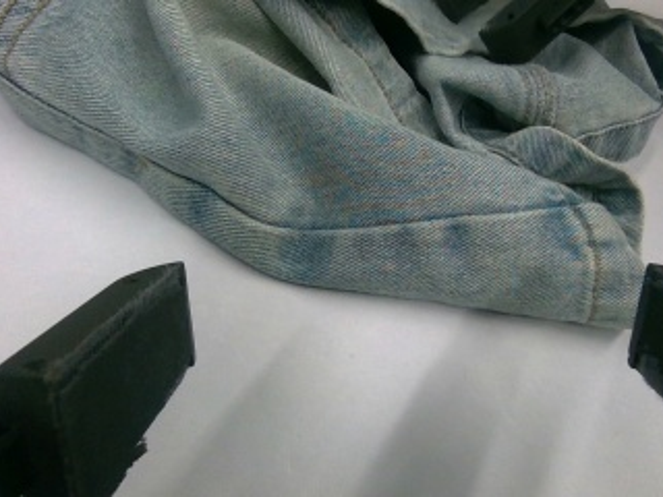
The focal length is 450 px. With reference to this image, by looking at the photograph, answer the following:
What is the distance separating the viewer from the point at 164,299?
0.079 meters

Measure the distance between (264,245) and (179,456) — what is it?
0.060 meters

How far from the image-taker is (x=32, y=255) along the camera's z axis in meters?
0.139

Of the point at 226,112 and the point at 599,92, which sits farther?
the point at 599,92

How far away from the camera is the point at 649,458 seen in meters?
0.124

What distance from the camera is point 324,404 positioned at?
4.87 inches

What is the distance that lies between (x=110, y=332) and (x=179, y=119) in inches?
3.71

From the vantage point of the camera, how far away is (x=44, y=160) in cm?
15.9

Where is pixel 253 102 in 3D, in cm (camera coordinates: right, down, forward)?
(-2.3, -4.5, 14.0)

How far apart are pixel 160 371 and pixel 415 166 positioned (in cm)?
8.7

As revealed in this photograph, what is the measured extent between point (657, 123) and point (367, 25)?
0.165 meters

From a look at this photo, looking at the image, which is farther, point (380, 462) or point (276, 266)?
point (276, 266)

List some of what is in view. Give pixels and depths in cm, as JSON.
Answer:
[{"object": "denim hem", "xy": [429, 249], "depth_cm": 13.2}]

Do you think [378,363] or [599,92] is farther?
[599,92]

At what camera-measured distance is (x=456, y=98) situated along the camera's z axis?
0.166 m

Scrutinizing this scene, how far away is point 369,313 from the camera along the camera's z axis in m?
0.140

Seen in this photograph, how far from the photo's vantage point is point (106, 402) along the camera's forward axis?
0.065 metres

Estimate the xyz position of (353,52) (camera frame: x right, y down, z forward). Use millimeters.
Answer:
(8, -70, 160)
